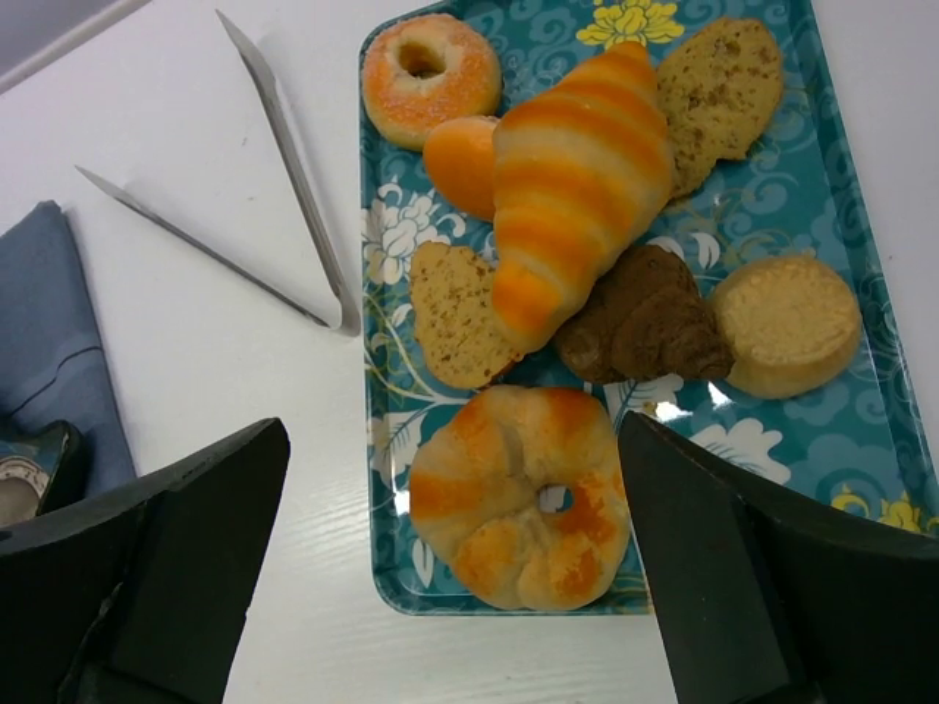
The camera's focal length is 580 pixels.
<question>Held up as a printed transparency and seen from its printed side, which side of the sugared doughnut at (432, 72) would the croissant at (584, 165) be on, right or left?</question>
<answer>right</answer>
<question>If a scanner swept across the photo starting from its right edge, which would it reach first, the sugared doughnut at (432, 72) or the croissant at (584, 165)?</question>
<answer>the croissant</answer>
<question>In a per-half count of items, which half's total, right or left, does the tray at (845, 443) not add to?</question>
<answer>left</answer>
